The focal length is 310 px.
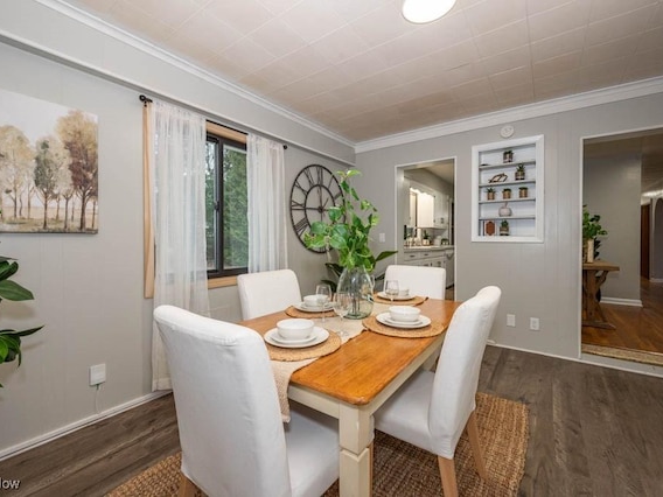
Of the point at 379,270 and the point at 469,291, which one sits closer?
the point at 469,291

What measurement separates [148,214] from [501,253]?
3.26 meters

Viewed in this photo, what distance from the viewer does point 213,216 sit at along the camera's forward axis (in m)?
2.61

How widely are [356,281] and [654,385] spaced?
8.67ft

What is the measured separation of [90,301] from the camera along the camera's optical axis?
1830mm

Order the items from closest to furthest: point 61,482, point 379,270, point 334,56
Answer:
point 61,482, point 334,56, point 379,270

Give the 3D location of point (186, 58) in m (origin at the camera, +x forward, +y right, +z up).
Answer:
(2.20, -1.05, 1.37)

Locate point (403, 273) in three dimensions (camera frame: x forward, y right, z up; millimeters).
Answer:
(2481, 582, -204)

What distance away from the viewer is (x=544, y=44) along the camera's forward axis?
208 centimetres

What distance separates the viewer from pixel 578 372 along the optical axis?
261 centimetres

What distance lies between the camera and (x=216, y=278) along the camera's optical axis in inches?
102

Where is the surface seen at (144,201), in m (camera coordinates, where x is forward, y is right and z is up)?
(2.06, -1.27, 0.32)

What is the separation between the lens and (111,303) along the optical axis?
1920mm

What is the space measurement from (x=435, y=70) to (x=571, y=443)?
2.63 m

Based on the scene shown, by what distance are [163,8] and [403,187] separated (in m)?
3.05

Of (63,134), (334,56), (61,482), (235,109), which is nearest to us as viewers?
(61,482)

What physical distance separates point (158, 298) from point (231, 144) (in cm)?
146

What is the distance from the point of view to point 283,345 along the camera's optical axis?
3.89 ft

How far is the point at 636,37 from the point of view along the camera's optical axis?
2.00 meters

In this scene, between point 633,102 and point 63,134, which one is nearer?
point 63,134

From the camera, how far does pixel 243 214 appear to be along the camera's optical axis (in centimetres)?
281

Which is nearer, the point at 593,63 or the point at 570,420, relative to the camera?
the point at 570,420

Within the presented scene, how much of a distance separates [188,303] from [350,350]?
5.05ft
